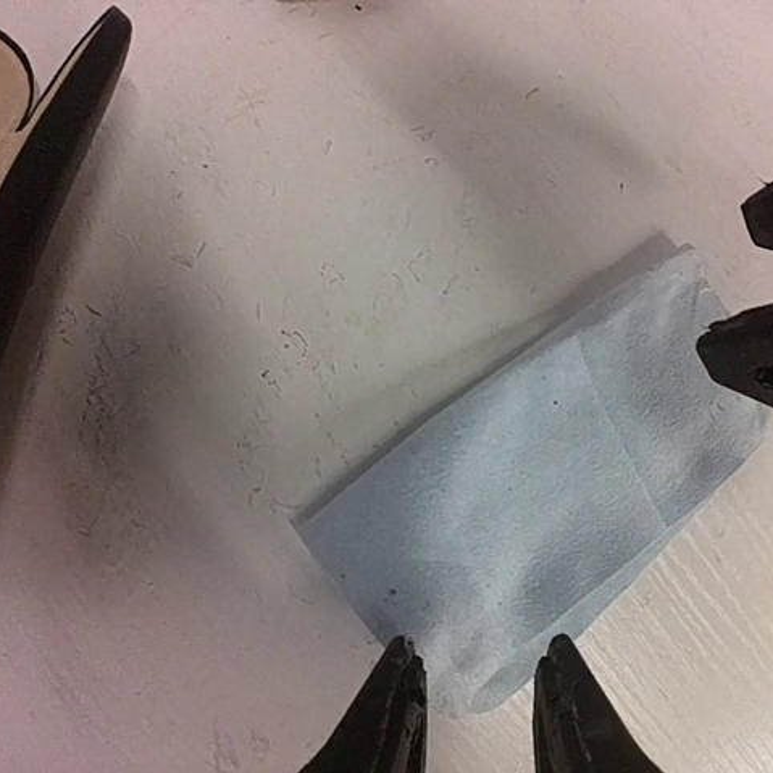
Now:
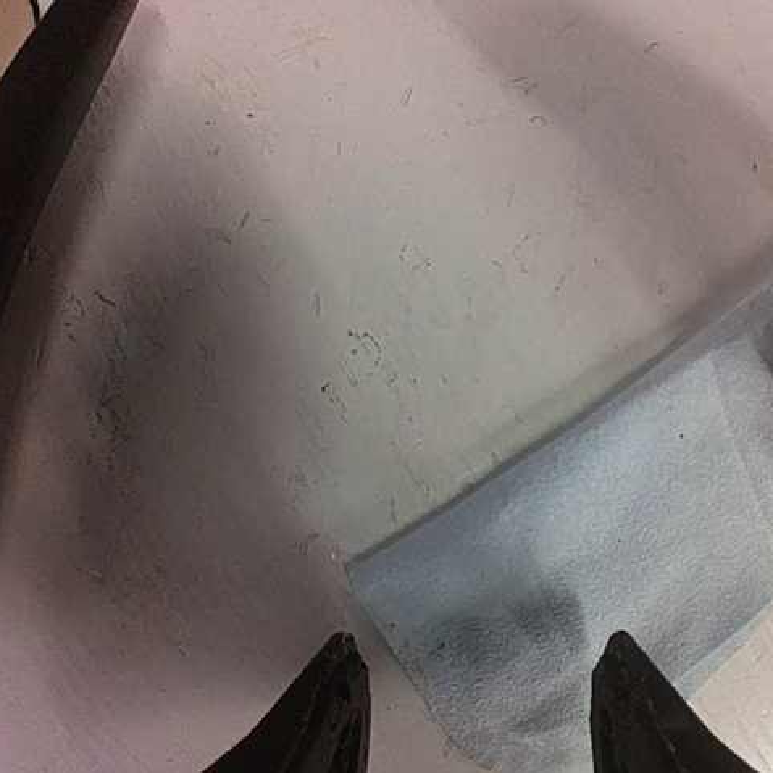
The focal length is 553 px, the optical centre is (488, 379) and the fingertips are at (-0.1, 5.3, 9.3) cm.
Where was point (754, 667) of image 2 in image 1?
[644, 608]
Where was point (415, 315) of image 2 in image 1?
[333, 317]
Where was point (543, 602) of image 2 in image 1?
[464, 543]
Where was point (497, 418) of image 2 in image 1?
[397, 394]
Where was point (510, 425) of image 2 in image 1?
[408, 398]
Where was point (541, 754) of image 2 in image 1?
[475, 691]
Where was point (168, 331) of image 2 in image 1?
[144, 334]
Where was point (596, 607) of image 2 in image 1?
[500, 546]
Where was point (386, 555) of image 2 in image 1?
[327, 511]
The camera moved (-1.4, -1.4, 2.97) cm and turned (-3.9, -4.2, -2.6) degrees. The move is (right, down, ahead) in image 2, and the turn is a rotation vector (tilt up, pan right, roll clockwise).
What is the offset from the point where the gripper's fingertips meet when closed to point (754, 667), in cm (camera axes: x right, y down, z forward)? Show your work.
In image 1: (644, 608)
Lens distortion: too large to triangulate
Depth ≈ 11.2 cm
Right of the camera ≈ 6.5 cm
Down from the camera ≈ 7.1 cm
From the fingertips = (right, down, depth) - fingertips = (6.5, 7.1, 11.2) - (-0.1, 5.3, 9.3) = (6.6, 1.8, 1.9) cm
Would the fingertips close on that exact spot? no
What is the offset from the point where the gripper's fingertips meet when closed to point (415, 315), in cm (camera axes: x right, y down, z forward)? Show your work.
In image 1: (333, 317)
Lens distortion: small
Without the rotation = (333, 317) rotated by (3.9, 4.2, 2.6) degrees = (378, 274)
Shift in y = 274 - 315 = -41 px
Pixels from centre = 274 - 379 = -105 px
Depth = (focal length · move down - pixels from centre · move ahead) / shift = (553 · (-1.4) - (-105) · 2.97) / (-41) = (-774.2 - (-311.85)) / (-41) = -462.35 / (-41) = 11.3 cm
Right of the camera = (x - centre x) · depth / focal length = (415 - 488) · 11.3 / 553 = -1.5 cm
Down from the camera = (y - centre y) · depth / focal length = (315 - 379) · 11.3 / 553 = -1.3 cm
From the fingertips = (right, down, depth) - fingertips = (-1.5, -1.3, 11.3) - (-0.1, 5.3, 9.3) = (-1.4, -6.6, 2.0) cm
Would the fingertips close on that exact spot? no
